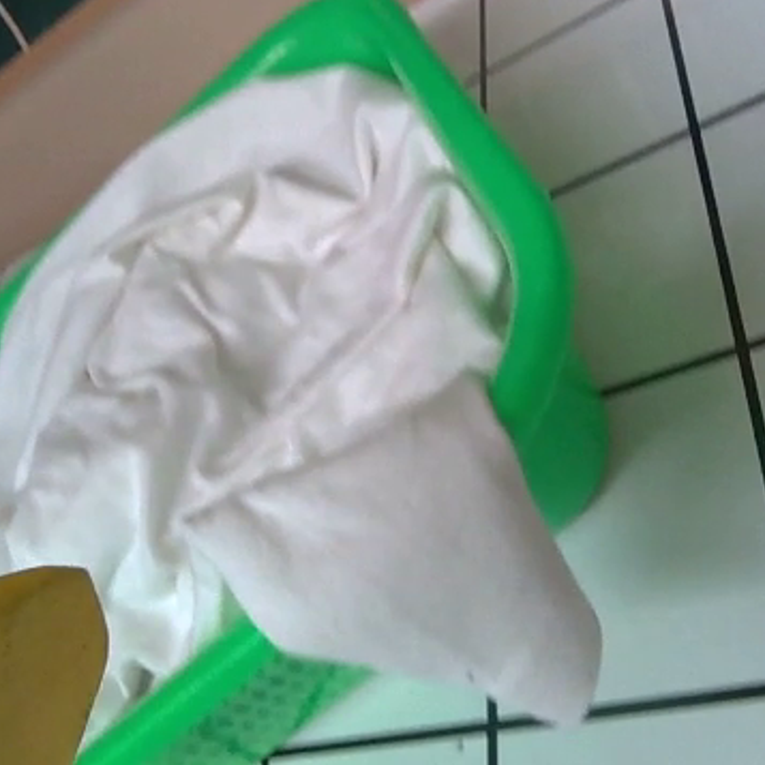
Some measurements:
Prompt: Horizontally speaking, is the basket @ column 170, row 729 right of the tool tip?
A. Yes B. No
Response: B.

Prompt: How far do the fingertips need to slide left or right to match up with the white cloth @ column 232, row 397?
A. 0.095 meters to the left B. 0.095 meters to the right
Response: A.

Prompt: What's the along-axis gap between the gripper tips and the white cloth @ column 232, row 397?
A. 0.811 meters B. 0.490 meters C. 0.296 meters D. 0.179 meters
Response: D.

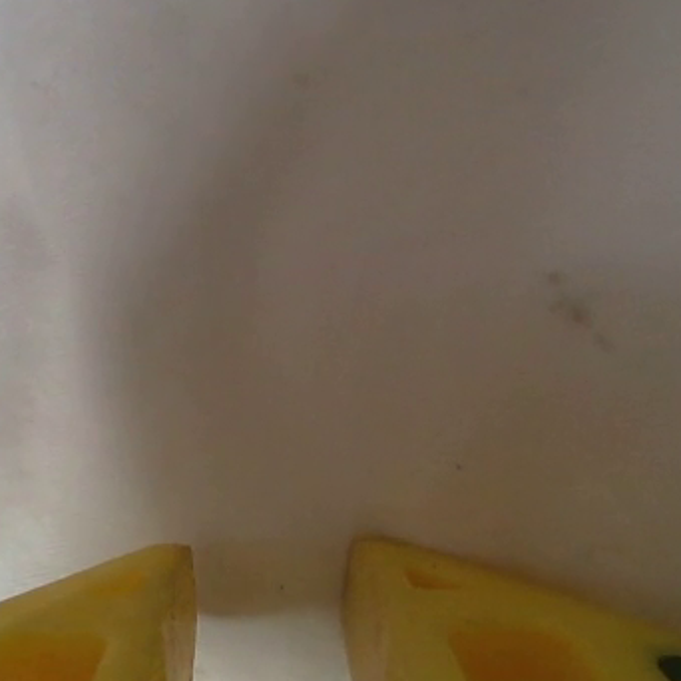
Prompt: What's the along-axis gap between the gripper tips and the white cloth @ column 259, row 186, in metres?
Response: 0.016 meters

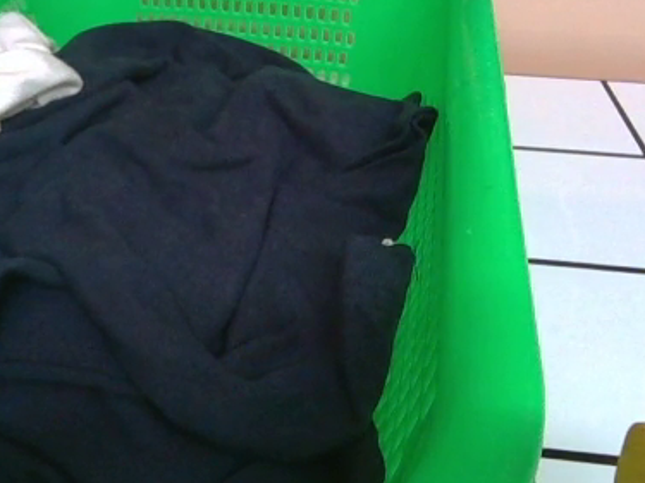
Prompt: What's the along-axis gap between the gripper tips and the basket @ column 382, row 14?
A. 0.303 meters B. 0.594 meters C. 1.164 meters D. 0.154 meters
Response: A.

